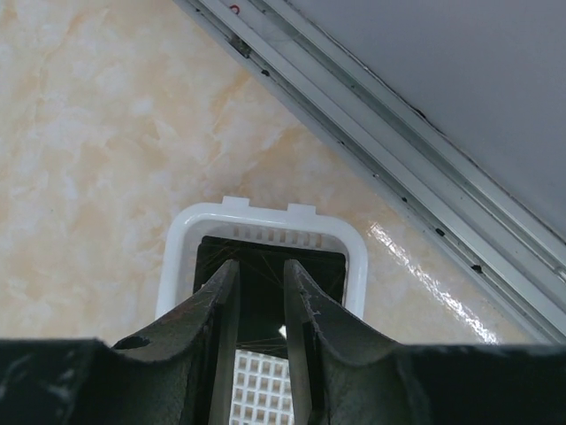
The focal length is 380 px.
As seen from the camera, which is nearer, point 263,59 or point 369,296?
point 369,296

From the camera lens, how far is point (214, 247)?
0.223 meters

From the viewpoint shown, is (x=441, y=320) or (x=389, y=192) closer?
(x=441, y=320)

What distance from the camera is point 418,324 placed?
221 millimetres

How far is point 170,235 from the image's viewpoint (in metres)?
0.206

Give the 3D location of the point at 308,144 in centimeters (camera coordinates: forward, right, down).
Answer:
(23.9, 1.5, -4.2)

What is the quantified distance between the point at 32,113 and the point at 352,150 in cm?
23.1

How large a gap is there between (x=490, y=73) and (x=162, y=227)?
0.741ft

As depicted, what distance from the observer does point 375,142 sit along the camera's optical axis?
9.87 inches

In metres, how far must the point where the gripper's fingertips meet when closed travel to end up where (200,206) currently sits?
0.073

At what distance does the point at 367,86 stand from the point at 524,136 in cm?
10.4

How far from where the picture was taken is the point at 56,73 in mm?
270

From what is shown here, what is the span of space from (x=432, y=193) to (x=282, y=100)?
0.370 ft

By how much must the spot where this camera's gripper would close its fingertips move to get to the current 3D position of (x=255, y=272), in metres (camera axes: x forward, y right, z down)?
(0.069, -0.008, 0.012)

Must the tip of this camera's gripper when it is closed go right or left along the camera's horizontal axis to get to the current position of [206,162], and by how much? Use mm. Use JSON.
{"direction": "left", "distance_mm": 42}

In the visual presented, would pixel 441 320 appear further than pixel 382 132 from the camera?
No

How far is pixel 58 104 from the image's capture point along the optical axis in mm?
268

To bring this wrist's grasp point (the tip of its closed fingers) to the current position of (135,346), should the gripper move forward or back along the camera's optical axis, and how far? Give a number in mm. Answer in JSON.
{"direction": "back", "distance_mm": 80}

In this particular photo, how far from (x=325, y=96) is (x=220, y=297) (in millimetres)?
187

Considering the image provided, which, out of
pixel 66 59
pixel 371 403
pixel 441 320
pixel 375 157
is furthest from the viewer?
pixel 66 59

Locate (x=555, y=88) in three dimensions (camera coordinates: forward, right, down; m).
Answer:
(0.213, 0.150, -0.068)

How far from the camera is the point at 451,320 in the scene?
0.219 m

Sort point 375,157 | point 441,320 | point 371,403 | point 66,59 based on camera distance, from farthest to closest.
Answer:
point 66,59, point 375,157, point 441,320, point 371,403

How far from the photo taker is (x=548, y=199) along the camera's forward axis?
25.3cm

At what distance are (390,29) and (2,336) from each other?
13.54 inches

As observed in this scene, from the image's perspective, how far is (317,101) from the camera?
0.254m

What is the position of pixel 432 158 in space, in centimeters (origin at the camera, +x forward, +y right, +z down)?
(26.6, 10.3, -3.7)
